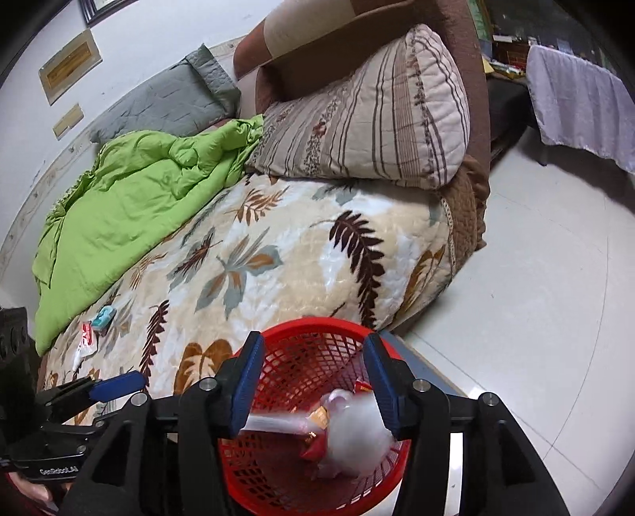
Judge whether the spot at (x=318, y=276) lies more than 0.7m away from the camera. No.
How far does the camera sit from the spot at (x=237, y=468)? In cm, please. I'd say 17.9cm.
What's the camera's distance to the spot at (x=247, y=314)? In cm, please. It's about 30.6cm away.
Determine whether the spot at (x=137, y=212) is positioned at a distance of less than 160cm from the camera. Yes.
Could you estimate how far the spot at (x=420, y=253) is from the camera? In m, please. Roughly 0.342m from the viewpoint.
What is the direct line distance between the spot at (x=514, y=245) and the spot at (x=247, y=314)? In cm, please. 91.7cm or so.
